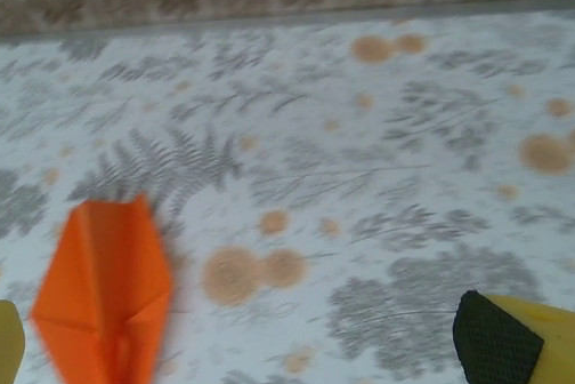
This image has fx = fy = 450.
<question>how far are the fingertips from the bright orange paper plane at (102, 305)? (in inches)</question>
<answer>My estimate: 9.5 inches.</answer>
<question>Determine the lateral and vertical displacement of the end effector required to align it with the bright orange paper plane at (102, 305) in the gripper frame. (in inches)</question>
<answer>Move the gripper 3.6 inches to the left and 6.1 inches down.</answer>
